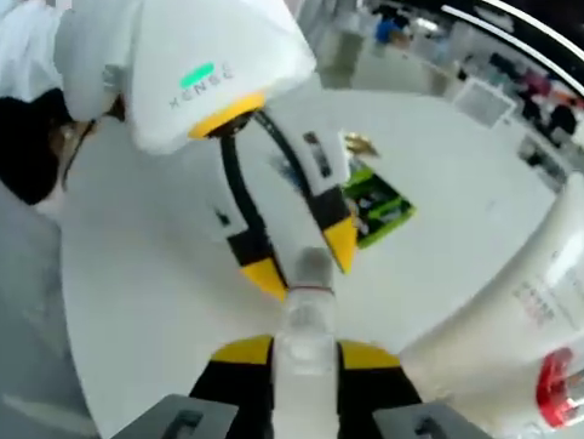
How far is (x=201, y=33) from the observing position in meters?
0.05

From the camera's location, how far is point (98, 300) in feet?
0.56

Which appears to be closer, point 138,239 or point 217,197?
point 217,197

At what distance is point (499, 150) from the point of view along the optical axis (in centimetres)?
61.8

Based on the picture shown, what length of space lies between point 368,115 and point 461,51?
3.42m

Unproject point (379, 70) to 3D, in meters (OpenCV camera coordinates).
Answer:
(0.913, -1.593, 2.297)

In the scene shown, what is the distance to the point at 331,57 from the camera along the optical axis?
2866 millimetres

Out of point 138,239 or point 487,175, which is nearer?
point 138,239

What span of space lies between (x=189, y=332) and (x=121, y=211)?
15.6 cm

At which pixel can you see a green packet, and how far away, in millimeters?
(382, 203), 305 millimeters

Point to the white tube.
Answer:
(536, 306)

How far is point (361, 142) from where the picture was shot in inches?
16.02

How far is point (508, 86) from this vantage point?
2061 mm

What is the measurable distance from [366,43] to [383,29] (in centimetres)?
27.3

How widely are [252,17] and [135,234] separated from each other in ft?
0.76

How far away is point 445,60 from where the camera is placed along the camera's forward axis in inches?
86.55

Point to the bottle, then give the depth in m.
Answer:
(305, 330), 0.114 m

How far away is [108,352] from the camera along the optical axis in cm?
14.3

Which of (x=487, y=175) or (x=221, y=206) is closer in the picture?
(x=221, y=206)

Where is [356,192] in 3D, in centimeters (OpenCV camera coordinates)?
(8.0, -3.4, 31.1)
